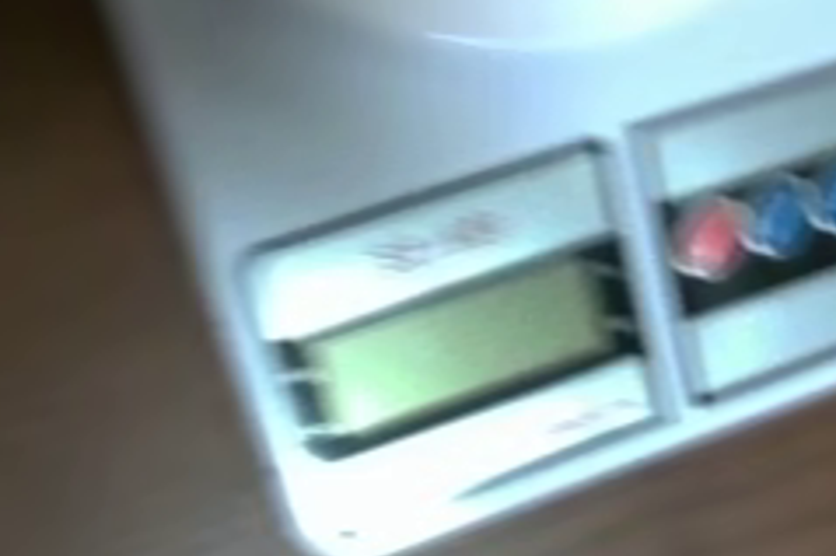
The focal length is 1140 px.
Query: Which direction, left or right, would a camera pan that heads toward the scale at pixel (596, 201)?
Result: right
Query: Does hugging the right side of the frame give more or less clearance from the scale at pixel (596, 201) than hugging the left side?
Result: less
